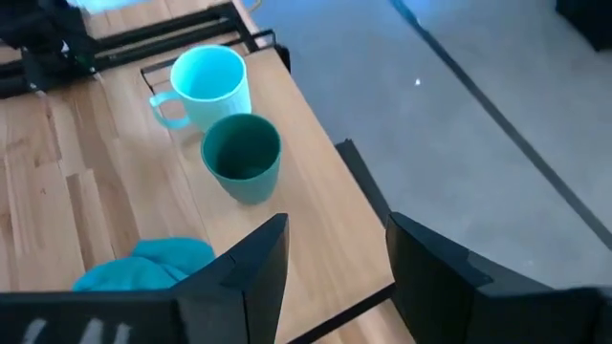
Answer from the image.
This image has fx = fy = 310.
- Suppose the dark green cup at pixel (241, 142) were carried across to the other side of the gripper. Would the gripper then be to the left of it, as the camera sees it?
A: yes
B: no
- A
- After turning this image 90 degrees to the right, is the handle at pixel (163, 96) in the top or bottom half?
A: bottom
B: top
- B
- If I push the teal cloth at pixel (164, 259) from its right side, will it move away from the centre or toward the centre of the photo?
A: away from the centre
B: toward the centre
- A
